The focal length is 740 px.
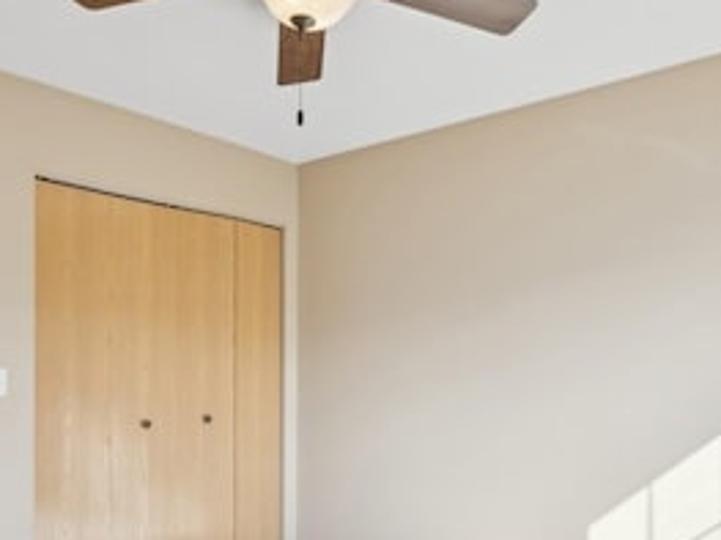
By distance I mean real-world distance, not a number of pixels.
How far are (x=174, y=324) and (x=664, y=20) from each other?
8.47 feet

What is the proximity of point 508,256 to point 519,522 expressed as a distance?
1305 millimetres

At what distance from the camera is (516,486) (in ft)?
11.7

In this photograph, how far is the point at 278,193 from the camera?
181 inches

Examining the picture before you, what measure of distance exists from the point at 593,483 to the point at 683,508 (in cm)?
40

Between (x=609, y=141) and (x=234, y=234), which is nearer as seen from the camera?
(x=609, y=141)

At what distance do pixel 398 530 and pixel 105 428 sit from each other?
167 cm

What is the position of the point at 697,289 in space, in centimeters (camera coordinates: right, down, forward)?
(138, 11, 317)

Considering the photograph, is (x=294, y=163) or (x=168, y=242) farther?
(x=294, y=163)

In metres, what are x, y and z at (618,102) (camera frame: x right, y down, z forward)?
(1.12, -0.70, 3.49)

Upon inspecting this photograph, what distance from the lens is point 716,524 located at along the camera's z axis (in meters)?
2.96

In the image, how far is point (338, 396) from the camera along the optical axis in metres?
4.34

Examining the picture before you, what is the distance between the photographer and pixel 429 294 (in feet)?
13.2

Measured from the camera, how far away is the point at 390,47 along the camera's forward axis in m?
3.10

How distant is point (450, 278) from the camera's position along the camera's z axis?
3951 millimetres

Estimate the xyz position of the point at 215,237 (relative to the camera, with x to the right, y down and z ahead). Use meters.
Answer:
(-0.82, -0.16, 4.18)

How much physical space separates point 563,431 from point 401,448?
94 cm

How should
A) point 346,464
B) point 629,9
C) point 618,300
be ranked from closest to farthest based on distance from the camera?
point 629,9 < point 618,300 < point 346,464

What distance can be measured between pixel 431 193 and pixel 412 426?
1255 mm

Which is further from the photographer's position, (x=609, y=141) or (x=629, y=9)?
(x=609, y=141)

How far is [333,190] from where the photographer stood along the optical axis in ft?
14.9

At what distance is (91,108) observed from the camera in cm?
357

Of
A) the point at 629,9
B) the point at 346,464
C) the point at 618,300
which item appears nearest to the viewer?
the point at 629,9
